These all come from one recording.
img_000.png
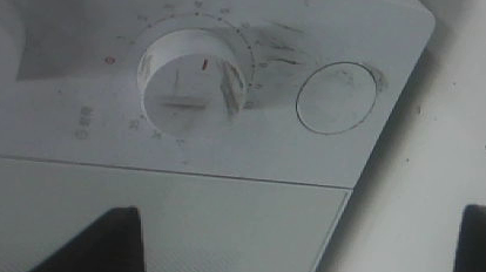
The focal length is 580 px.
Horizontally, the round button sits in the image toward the right.
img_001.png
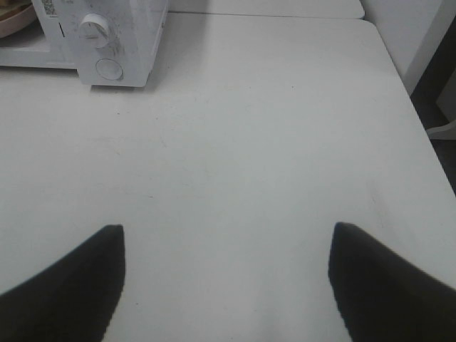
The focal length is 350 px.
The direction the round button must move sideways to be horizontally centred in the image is right.
